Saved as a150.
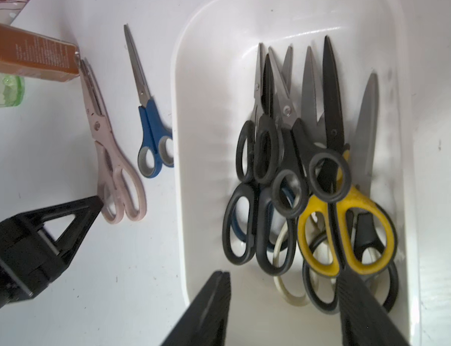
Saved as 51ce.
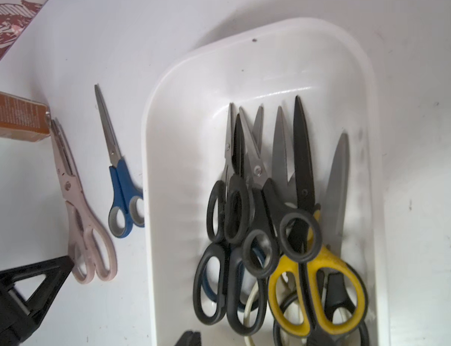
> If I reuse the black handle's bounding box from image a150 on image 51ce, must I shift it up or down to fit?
down
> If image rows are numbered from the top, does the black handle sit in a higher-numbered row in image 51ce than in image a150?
yes
